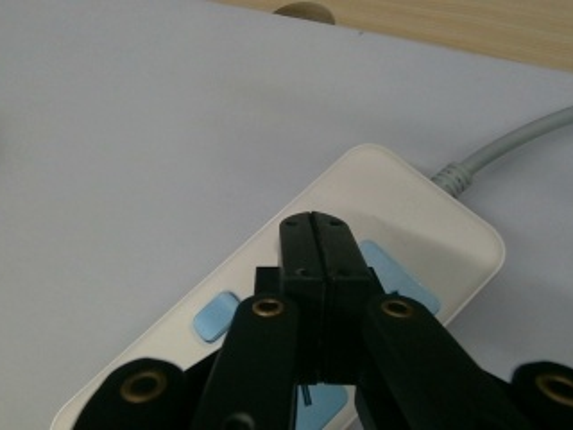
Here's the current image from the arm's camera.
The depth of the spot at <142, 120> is 8.7 inches.
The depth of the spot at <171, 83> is 9.0 inches.
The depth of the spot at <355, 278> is 3.0 inches.
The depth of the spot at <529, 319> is 5.9 inches.
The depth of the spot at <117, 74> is 9.5 inches.
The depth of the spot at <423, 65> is 8.1 inches.
